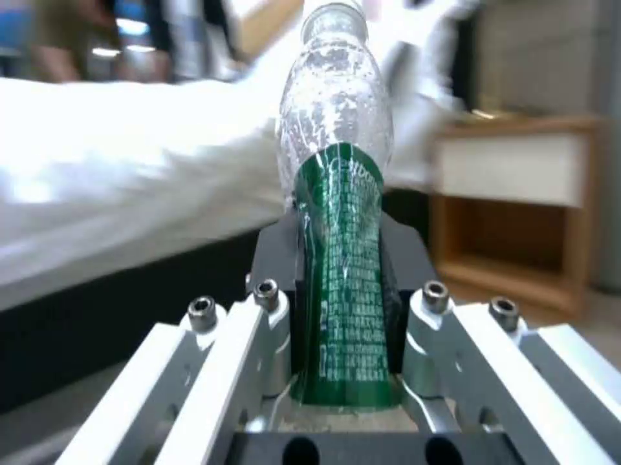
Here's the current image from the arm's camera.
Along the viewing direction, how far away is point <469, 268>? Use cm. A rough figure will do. 113 cm.
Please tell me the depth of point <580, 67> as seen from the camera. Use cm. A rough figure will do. It's 97 cm away.
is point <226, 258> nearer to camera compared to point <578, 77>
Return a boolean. true
